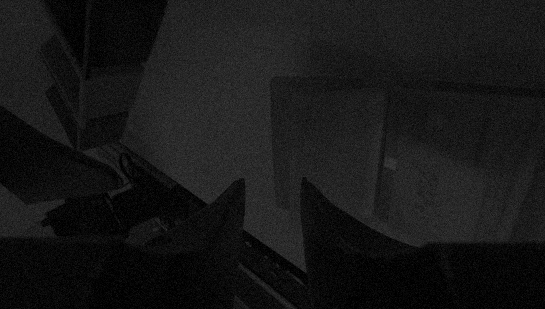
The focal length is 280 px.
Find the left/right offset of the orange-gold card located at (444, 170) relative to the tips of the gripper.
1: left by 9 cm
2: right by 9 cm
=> 2
